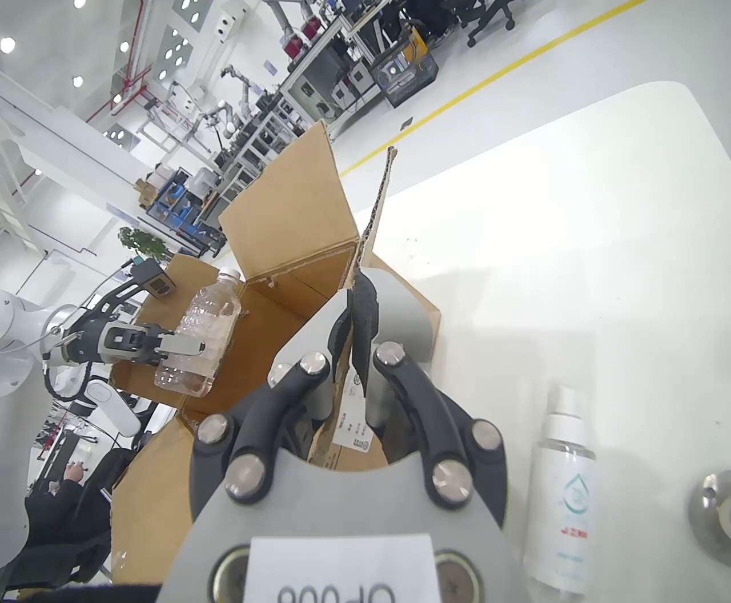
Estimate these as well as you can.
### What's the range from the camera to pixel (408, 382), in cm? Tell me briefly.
Looks like 7.9 centimetres.

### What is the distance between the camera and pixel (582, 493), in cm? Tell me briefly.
Somewhere near 16.6 centimetres.

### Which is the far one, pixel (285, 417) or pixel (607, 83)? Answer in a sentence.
Pixel (607, 83) is the more distant one.

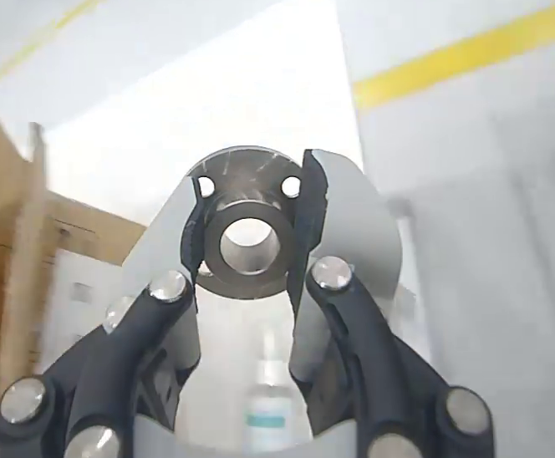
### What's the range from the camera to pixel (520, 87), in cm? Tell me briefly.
Looks like 90.3 centimetres.

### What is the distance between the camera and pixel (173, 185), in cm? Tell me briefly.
Somewhere near 48.8 centimetres.

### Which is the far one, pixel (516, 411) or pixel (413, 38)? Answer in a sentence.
Pixel (413, 38) is the more distant one.

